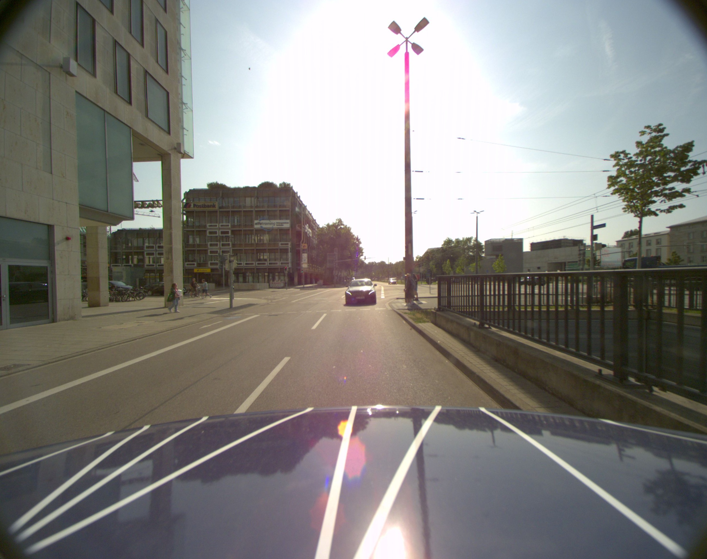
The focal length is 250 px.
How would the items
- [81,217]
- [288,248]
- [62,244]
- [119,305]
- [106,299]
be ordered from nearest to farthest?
[62,244] → [81,217] → [106,299] → [119,305] → [288,248]

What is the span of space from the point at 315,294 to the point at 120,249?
59.9 m

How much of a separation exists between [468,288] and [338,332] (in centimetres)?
414

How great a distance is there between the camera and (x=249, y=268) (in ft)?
174

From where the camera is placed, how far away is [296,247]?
175 feet

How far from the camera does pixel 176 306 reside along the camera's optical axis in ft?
40.9

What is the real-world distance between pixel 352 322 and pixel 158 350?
5.75m

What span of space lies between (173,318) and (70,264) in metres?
3.95

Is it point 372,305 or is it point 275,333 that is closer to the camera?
point 275,333

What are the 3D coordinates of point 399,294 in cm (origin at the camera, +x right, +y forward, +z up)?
(405, 2244, -109)

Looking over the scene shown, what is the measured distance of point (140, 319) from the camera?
35.6 ft

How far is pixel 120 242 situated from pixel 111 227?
62657 millimetres

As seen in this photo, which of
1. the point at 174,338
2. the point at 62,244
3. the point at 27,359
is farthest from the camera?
the point at 62,244

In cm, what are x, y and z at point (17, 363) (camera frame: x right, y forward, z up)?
(-749, 552, -179)

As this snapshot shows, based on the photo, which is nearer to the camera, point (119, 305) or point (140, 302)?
point (119, 305)

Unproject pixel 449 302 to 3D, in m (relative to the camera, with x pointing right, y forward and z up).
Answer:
(2.38, 6.23, -0.50)

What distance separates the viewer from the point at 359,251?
232ft

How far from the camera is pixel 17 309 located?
14.4 meters

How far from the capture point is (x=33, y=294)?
8.97 m

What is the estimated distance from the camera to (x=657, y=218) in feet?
25.2

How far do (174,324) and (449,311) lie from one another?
10407 mm

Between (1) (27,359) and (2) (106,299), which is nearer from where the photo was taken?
(1) (27,359)

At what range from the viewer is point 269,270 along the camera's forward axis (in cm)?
5296
